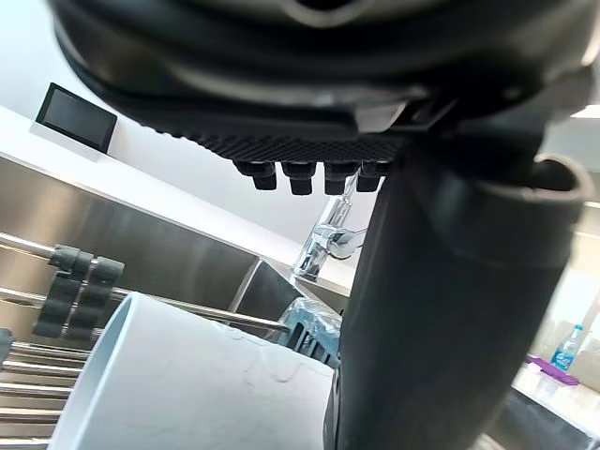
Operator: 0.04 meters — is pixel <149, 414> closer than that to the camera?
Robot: No.
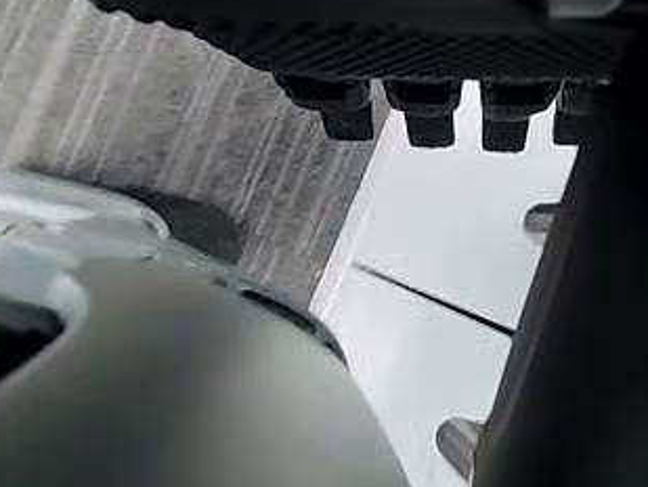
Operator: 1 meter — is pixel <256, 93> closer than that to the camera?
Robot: Yes.
